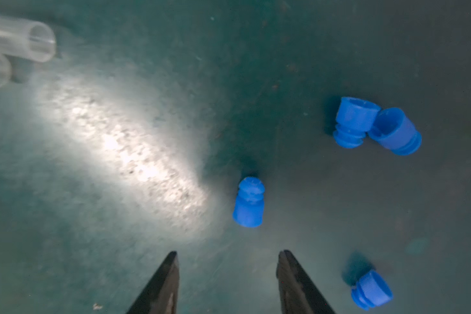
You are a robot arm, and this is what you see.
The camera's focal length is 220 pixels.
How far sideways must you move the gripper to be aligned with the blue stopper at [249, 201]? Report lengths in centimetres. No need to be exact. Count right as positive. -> 1
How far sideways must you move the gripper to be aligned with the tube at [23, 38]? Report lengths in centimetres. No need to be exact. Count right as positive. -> -9
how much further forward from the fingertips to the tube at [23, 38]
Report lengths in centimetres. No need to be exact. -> 5
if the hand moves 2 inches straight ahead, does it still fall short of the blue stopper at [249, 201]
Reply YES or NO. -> NO
